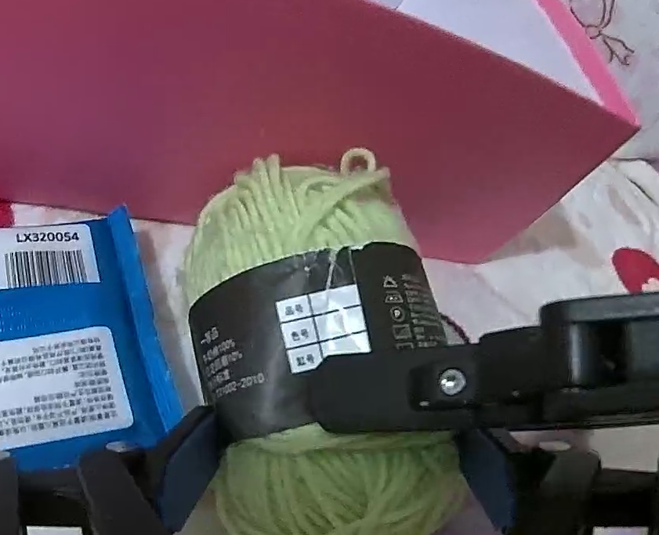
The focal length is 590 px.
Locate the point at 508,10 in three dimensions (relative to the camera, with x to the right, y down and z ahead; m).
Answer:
(0.095, -0.138, 0.281)

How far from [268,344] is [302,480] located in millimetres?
34

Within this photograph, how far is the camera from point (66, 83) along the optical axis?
5.70 inches

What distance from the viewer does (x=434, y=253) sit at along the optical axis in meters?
0.265

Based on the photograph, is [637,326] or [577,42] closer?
[637,326]

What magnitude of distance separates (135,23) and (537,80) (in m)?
0.124

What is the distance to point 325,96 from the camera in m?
0.169

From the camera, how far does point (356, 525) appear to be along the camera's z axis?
12.9 cm

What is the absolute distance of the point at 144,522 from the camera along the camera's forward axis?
0.075m

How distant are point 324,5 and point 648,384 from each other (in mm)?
116

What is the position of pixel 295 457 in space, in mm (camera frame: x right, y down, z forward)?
(-8, 44, 132)

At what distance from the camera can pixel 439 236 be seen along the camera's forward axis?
0.828ft

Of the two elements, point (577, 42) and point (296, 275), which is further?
point (577, 42)

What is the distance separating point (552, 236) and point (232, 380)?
0.245 metres

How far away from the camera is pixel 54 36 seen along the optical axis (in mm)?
130

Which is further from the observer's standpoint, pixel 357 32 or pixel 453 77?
pixel 453 77

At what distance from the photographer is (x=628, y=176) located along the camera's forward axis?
0.445 metres

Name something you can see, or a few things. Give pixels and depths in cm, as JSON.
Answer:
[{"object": "open pink box", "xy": [141, 111], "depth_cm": 16.1}, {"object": "light green yarn ball", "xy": [328, 489], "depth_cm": 13.0}]
